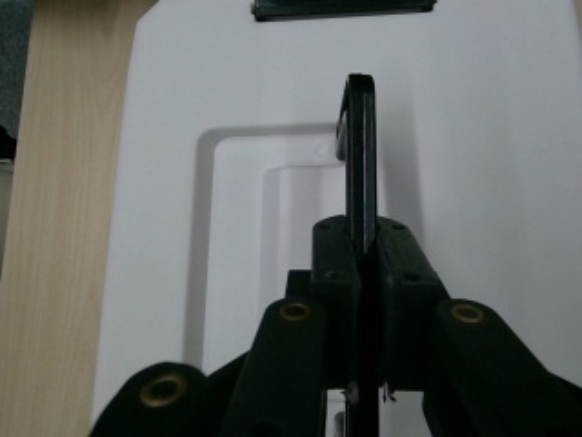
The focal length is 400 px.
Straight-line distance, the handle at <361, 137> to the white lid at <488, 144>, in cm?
About 7.8 cm, straight-line.

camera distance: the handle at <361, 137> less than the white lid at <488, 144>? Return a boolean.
True

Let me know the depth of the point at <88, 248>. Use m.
Roughly 0.307 m.

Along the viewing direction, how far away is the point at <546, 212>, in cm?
13.5 cm or so.

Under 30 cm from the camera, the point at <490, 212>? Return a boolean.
True

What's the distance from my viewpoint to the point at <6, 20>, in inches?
Approximately 45.9 in.

